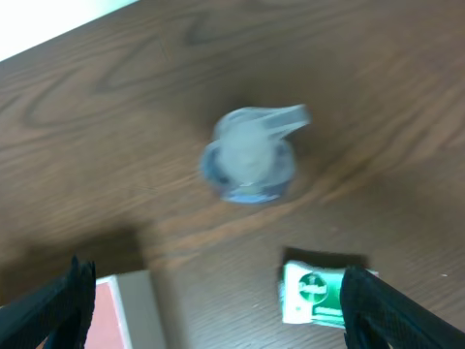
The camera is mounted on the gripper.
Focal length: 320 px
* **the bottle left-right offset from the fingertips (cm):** 2.0 to the right
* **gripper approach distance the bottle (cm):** 13.1
